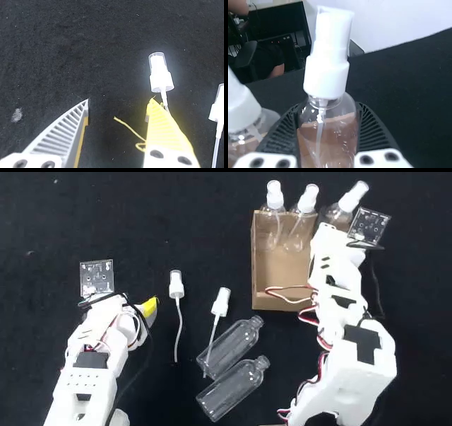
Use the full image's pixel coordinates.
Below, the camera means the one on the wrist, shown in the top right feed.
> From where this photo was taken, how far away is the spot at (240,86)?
approximately 8.4 cm
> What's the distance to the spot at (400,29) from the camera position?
approximately 60.1 cm
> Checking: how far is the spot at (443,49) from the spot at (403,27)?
approximately 32.1 cm
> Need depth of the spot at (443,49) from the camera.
approximately 29.5 cm
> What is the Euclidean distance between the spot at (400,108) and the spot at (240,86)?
approximately 17.7 cm
